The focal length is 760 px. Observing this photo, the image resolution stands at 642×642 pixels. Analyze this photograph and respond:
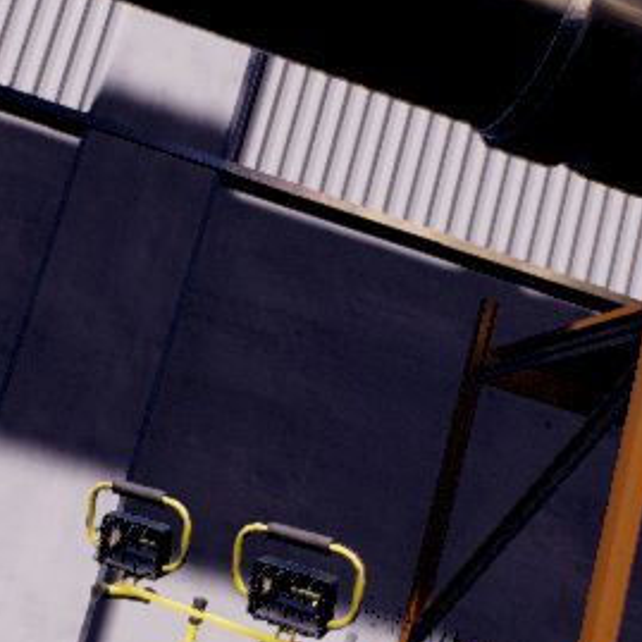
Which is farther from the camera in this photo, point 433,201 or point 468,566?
point 433,201

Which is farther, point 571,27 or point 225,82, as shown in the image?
point 225,82

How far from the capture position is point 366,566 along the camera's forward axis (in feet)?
17.7

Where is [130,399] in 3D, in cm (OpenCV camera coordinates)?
(-127, 53, 489)

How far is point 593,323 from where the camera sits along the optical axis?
483cm

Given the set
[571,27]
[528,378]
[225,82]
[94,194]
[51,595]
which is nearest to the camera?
[51,595]

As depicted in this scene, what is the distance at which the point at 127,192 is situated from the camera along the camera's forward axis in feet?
17.0

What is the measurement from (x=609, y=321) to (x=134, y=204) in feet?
9.83

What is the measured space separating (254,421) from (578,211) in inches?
120

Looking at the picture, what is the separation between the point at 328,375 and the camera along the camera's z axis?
5580 millimetres

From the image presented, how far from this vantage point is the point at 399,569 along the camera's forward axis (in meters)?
5.45

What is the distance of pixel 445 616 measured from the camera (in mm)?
5488

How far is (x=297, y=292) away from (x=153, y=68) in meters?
1.85

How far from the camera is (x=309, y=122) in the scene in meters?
5.94

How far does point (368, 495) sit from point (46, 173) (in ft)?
10.5

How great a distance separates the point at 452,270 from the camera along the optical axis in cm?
606

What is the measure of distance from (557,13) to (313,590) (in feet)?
11.5

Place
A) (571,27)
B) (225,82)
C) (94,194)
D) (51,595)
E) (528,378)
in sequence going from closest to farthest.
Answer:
(51,595), (571,27), (94,194), (225,82), (528,378)

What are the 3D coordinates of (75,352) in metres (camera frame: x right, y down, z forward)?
(-1.62, 0.21, 4.83)

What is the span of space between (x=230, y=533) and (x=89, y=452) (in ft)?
3.74

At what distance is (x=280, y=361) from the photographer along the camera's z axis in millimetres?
5490

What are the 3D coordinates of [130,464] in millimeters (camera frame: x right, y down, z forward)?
(-1252, 944, 4797)
